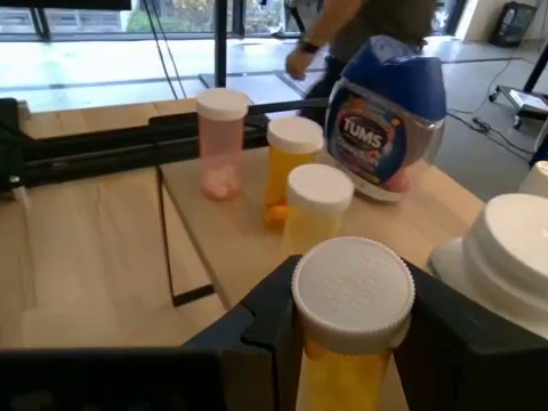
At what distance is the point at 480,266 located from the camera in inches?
4.09

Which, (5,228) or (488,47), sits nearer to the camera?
(5,228)

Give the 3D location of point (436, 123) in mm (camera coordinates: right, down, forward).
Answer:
(90, -45, 195)

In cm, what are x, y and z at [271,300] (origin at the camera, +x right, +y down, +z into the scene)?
(0.0, 1.9, 7.6)

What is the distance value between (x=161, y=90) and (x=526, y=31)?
454.3cm

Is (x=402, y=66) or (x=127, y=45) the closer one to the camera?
(x=402, y=66)

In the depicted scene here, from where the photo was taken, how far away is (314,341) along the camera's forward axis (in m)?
0.08

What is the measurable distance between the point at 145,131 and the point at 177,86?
2321 mm

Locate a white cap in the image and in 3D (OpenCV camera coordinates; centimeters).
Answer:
(353, 290), at (1.7, 1.8, 7.7)

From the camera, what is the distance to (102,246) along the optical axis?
0.39 m

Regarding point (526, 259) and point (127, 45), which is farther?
point (127, 45)

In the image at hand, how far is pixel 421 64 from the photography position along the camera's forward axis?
18.6 cm

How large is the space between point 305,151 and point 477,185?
220.7 cm

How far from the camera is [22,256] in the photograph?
367 millimetres

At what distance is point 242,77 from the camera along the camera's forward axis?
2.89 meters

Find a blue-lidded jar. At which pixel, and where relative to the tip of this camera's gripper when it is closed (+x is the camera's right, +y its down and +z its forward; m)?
[384, 114], offset (0.039, -0.068, 0.091)

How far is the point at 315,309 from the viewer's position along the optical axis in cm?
7.5

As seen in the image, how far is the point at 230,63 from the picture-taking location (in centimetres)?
310.1

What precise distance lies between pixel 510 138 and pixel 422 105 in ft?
9.69

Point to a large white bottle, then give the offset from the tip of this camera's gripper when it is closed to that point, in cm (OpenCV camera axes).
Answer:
(544, 251), offset (5.2, -0.6, -1.3)
